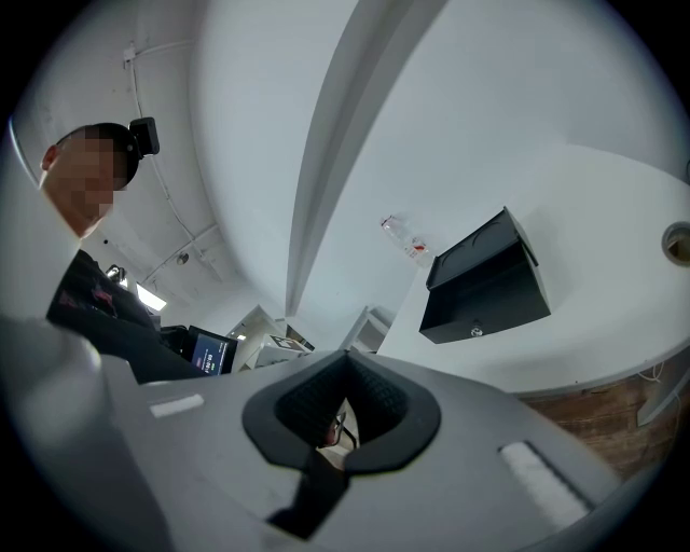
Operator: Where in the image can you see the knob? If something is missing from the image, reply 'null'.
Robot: (475, 331)
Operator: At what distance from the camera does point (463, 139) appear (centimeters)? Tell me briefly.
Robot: The range from the camera to point (463, 139) is 37.3 centimeters.
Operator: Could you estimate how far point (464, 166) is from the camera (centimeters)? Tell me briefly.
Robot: The estimated depth of point (464, 166) from the camera is 42.9 centimeters.
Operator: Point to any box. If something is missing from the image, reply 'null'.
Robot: (486, 278)
